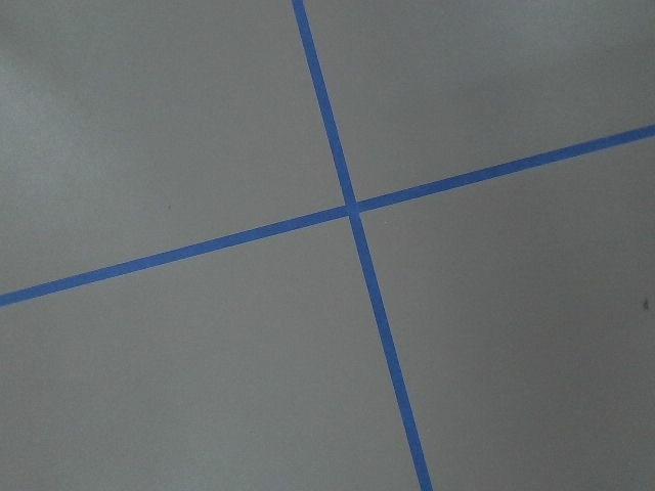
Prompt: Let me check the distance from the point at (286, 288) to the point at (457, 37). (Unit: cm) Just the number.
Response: 27.5

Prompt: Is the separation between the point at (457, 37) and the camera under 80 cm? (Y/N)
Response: Y

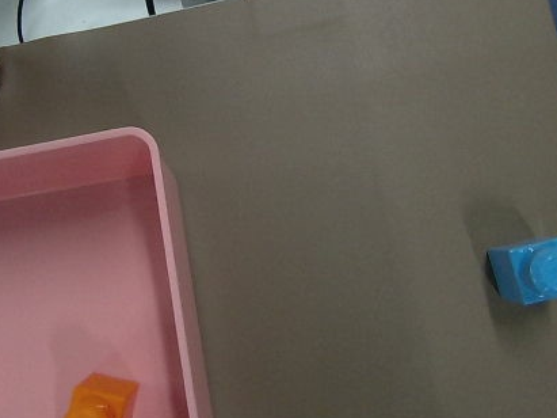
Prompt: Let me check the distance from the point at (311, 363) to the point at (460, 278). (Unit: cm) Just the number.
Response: 10.6

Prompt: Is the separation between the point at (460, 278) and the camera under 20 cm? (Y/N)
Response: N

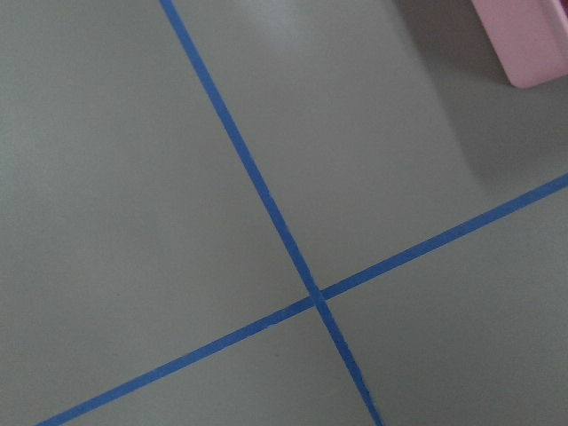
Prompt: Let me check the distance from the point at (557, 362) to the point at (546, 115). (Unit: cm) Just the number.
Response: 21.2

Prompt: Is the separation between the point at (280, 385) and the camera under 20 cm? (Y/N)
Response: N

